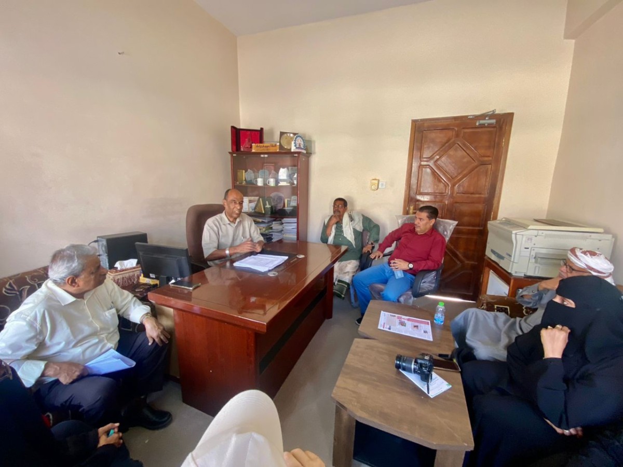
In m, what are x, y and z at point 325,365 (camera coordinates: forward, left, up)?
(1.93, -0.11, -1.00)

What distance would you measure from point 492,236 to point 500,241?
211 millimetres

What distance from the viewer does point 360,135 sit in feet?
10.6

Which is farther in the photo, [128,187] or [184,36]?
[184,36]

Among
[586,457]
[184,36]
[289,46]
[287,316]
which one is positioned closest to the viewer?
[586,457]

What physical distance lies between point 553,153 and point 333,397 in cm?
324

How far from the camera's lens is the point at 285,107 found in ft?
11.4

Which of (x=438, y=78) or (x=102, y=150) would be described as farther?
(x=438, y=78)

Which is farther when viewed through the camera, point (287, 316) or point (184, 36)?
point (184, 36)

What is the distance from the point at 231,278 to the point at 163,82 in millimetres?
2279

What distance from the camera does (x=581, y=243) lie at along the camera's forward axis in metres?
1.85

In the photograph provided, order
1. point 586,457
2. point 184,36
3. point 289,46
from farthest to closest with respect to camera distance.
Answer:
point 289,46, point 184,36, point 586,457

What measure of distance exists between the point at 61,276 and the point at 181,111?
225cm

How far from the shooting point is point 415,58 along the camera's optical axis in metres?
2.88

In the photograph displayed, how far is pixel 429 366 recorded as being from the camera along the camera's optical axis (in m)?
1.12

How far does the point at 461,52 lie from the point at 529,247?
2190 mm

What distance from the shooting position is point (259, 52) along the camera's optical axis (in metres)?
3.46

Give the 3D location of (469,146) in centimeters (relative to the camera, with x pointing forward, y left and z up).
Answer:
(285, -176, 98)

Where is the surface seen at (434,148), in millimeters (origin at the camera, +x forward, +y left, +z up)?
(2979, -1438, 994)

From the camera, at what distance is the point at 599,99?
6.78 ft

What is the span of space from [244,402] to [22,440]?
27.1 inches

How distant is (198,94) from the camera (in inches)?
117

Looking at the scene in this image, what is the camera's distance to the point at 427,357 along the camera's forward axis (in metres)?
1.18
